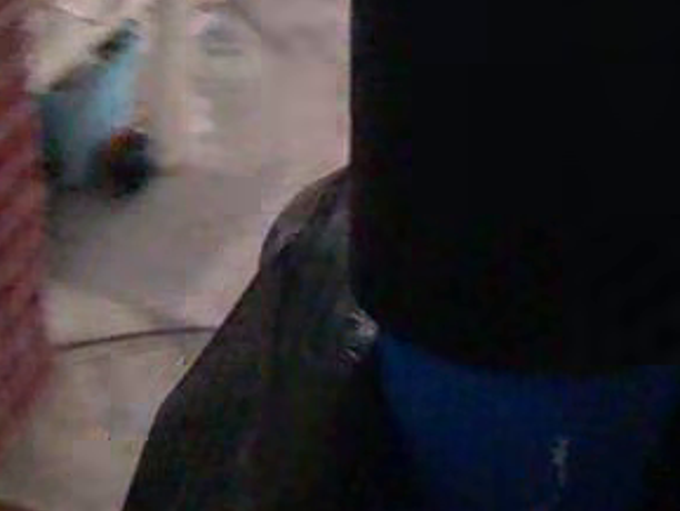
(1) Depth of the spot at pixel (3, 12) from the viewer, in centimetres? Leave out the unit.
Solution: 80.3
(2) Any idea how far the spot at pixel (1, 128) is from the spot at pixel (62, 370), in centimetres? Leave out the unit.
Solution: 36.5
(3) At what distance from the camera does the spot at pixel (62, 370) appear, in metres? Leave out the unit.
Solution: 1.127
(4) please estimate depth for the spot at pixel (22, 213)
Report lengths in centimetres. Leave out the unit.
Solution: 93.8
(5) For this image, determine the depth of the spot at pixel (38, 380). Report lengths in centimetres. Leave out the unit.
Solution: 107.6
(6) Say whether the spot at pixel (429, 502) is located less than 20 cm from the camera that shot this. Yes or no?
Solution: Yes
